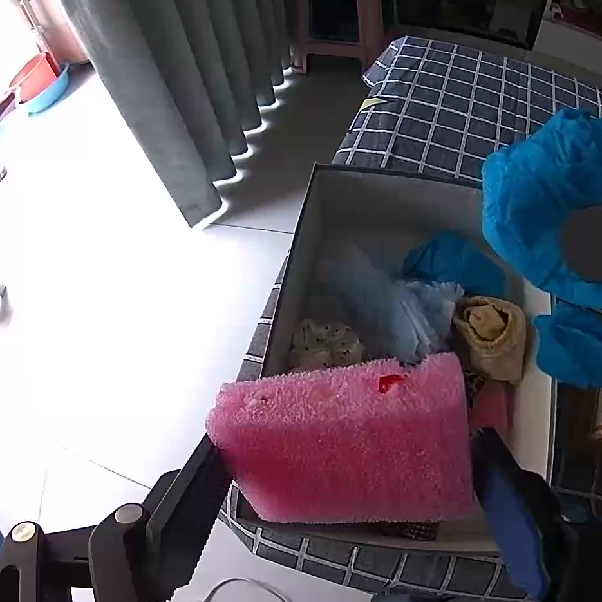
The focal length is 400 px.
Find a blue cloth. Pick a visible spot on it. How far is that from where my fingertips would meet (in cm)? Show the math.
Where the fingertips would meet: at (350, 436), depth ≈ 13.1 cm
Blue cloth: at (454, 264), depth ≈ 32.1 cm
Forward = object depth − fingertip depth = 32.1 − 13.1 = 19.0 cm
Right of the fingertips ≈ 8.7 cm
Down from the fingertips ≈ -9.2 cm
Straight-line distance = √(forward² + right² + down²) = √(19.0² + 8.7² + (-9.2)²) = 22.8 cm
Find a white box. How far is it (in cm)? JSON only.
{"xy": [541, 409], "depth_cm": 25.9}
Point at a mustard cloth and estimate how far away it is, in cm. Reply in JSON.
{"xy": [493, 331], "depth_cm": 28.2}
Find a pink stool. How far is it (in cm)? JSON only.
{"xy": [335, 16], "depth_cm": 105.9}
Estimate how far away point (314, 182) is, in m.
0.312
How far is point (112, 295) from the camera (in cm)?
99.2
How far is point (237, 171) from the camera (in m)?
1.120
